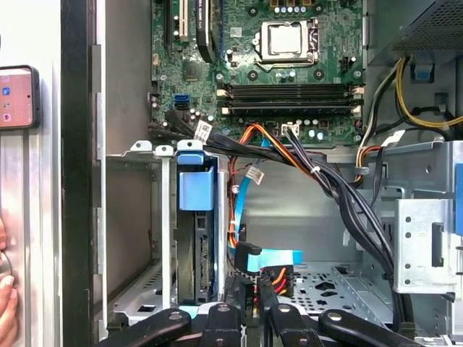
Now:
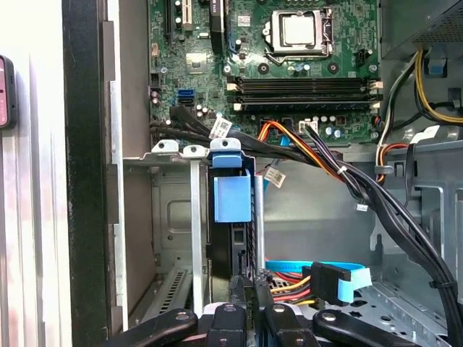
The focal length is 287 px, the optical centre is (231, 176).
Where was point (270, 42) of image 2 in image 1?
[259, 51]
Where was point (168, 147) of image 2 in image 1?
[143, 146]
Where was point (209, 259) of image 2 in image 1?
[175, 241]
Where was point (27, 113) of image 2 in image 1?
[49, 115]
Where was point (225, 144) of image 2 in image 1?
[189, 144]
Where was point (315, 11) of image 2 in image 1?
[301, 22]
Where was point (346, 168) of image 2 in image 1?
[319, 168]
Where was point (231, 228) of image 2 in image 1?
[195, 215]
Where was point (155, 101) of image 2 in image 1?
[154, 105]
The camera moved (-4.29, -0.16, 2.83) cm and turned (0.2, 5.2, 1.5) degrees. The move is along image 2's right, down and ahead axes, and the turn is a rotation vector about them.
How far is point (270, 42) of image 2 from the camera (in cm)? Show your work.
Same point in image 1: (259, 51)
Lens distortion: small
Corrected for the turn = (259, 51) rotated by (-0.2, -5.2, -1.5) degrees = (230, 52)
Shift in x = 230 - 270 = -40 px
Pixels from centre = 230 - 231 = -1 px
Depth = (focal length * move right - pixels from centre * move ahead) / shift = (287 * (-4.29) - (-1) * 2.83) / (-40) = (-1231.23 - (-2.83)) / (-40) = -1228.4 / (-40) = 30.7 cm
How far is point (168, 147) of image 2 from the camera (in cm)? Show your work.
Same point in image 1: (143, 146)
Lens distortion: small
Corrected for the turn = (143, 146) rotated by (-0.2, -5.2, -1.5) degrees = (113, 149)
Shift in x = 113 - 168 = -55 px
Pixels from centre = 113 - 231 = -118 px
Depth = (focal length * move right - pixels from centre * move ahead) / shift = (287 * (-4.29) - (-118) * 2.83) / (-55) = (-1231.23 - (-333.94)) / (-55) = -897.29 / (-55) = 16.3 cm
